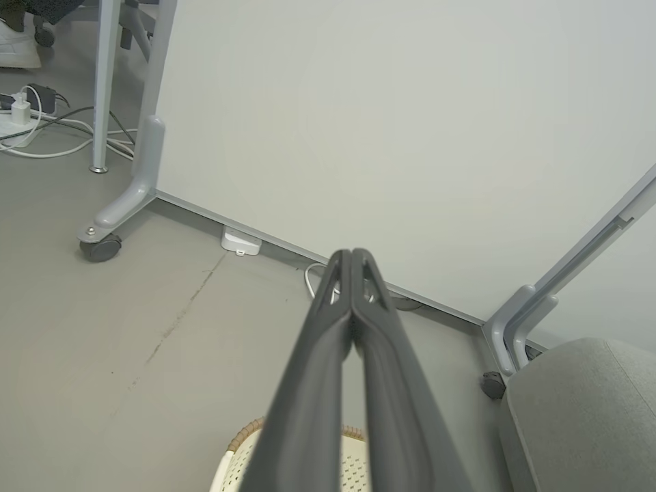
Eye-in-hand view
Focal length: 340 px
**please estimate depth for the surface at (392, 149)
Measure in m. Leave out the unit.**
0.669

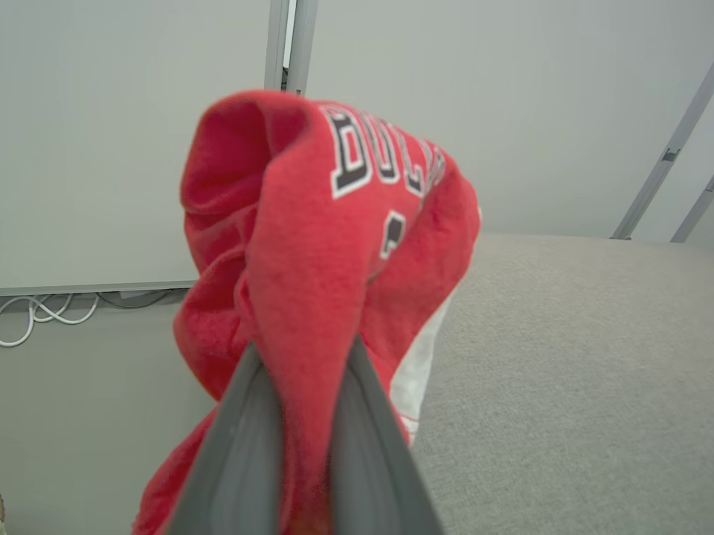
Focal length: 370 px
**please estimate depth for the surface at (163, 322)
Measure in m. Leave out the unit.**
0.764

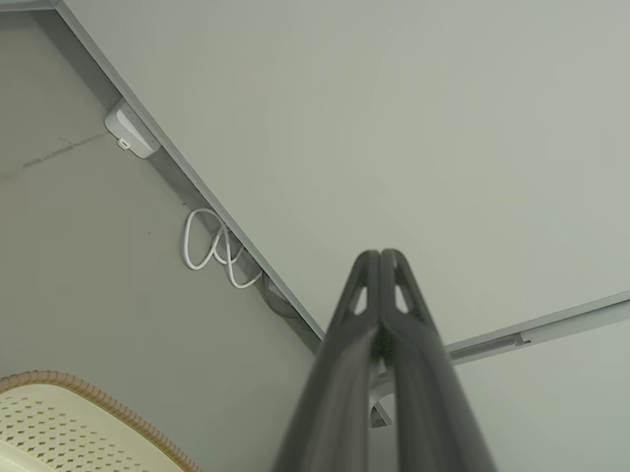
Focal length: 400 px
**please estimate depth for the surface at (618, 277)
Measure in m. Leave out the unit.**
0.702

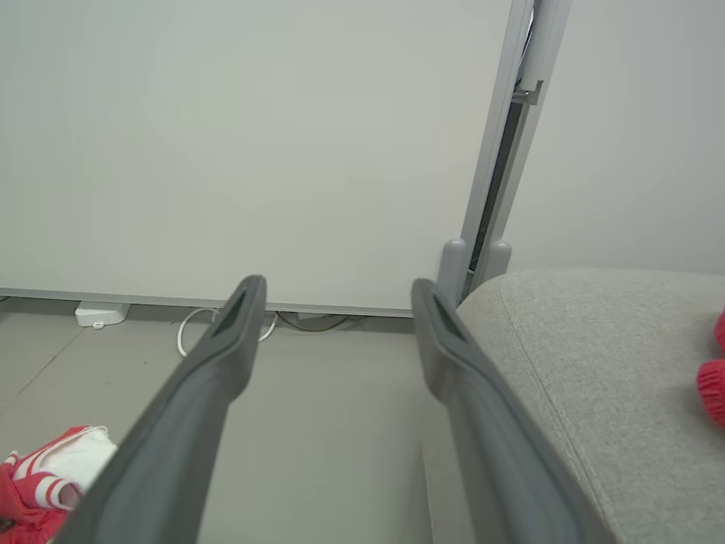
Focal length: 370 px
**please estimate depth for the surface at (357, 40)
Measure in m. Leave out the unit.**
0.500

